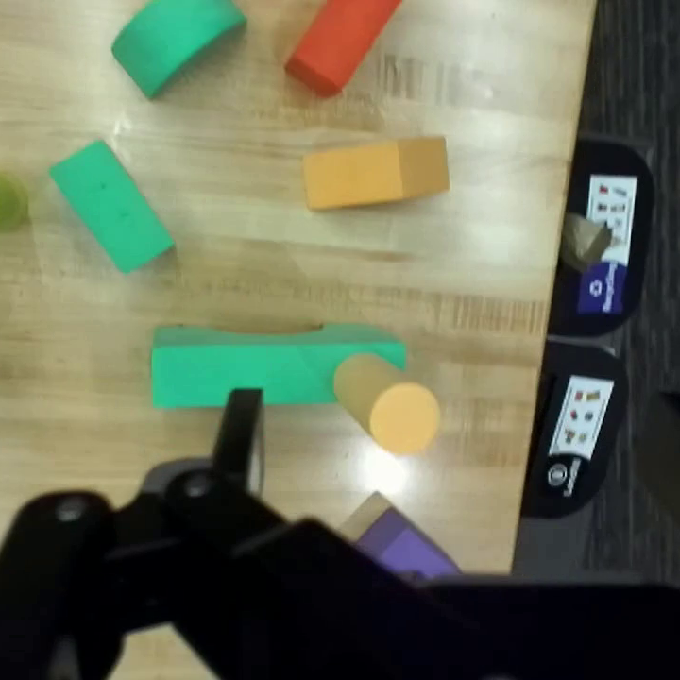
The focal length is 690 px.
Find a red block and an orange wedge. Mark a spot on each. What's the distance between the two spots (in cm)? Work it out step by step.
Red block: at (340, 42), depth ≈ 41.6 cm
Orange wedge: at (375, 173), depth ≈ 43.5 cm
Offset in the image plane ≈ 7.8 cm
Depth offset = 43.5 − 41.6 = 1.9 cm
Straight-line distance = √(offset in the image plane² + depth offset²) = √(7.8² + 1.9²) = 8.0 cm
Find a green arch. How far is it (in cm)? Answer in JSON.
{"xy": [246, 372], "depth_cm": 40.2}
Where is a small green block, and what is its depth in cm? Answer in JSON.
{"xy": [111, 205], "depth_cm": 40.9}
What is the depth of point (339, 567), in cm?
8.8
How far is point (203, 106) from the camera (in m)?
0.444
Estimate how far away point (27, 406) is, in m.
0.453
